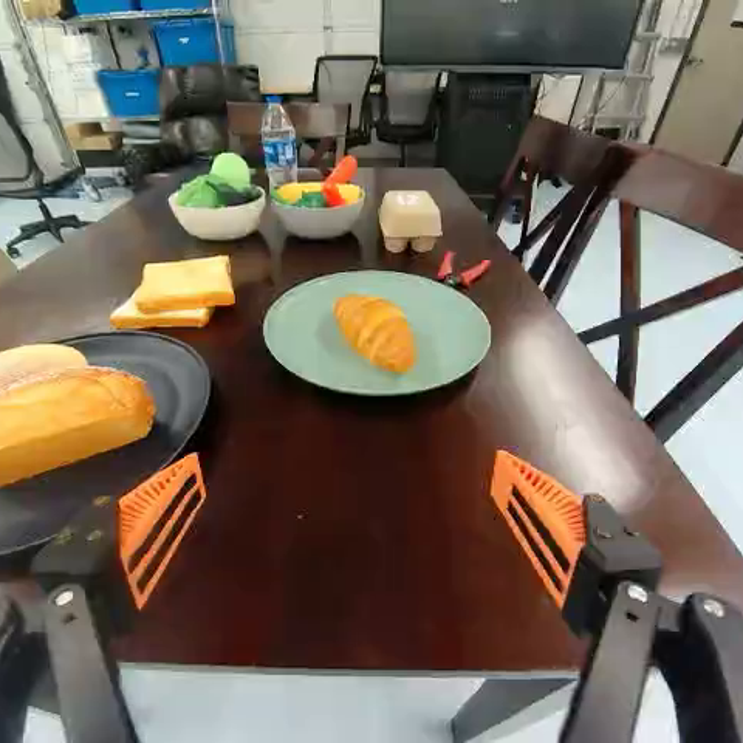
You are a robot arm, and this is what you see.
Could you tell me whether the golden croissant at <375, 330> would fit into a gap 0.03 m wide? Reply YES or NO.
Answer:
NO
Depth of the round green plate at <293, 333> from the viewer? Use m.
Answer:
0.429
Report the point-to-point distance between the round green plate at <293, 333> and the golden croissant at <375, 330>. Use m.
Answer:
0.104
